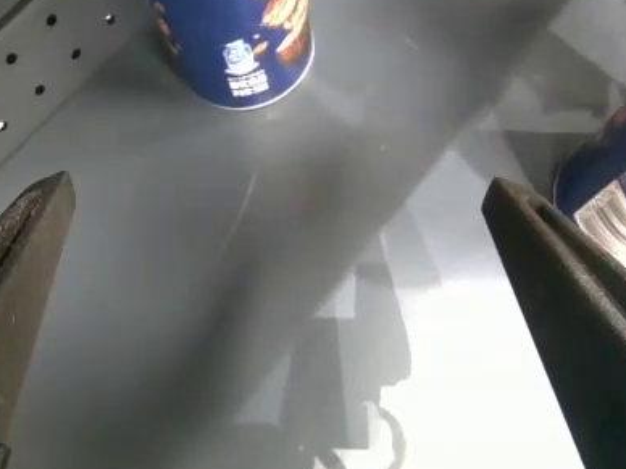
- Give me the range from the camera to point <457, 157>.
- about 9.3 inches
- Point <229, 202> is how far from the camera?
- about 9.1 inches
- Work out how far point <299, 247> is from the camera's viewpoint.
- about 8.8 inches
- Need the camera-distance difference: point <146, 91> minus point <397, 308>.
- about 1.4 inches
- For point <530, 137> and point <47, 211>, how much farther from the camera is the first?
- about 5.5 inches
